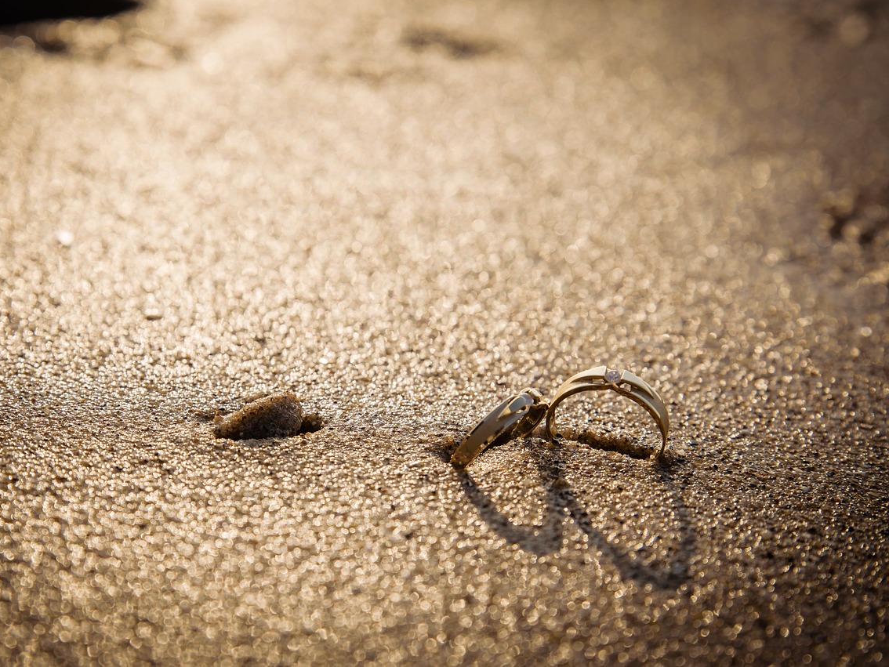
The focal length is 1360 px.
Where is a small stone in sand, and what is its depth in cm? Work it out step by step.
Location: (262, 419)
Endpoints: (214, 430), (302, 409)
Size in the image = sqrt((302 - 214)^2 + (430 - 409)^2) = 90 px
Physical size: about 1.7 cm
Depth = focal length * physical size / size in the image = 1360 * 1.7 / 90 = 25.7 cm
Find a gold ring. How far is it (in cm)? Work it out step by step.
Location: (619, 387)
Endpoints: (561, 385), (665, 405)
Size in the image = sqrt((665 - 561)^2 + (405 - 385)^2) = 106 px
Physical size: about 1.9 cm
Depth = focal length * physical size / size in the image = 1360 * 1.9 / 106 = 24.4 cm
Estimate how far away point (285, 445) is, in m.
0.24
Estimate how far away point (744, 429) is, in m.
0.26
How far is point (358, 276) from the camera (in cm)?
29.9
